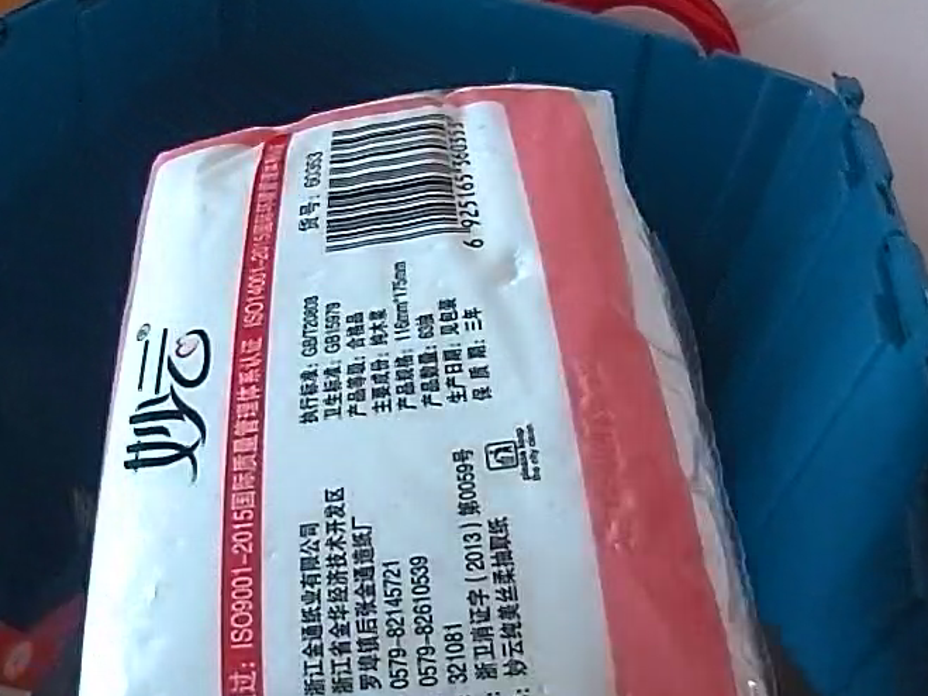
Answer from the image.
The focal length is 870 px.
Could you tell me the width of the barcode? 1.9 cm
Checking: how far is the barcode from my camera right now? 12.3 cm
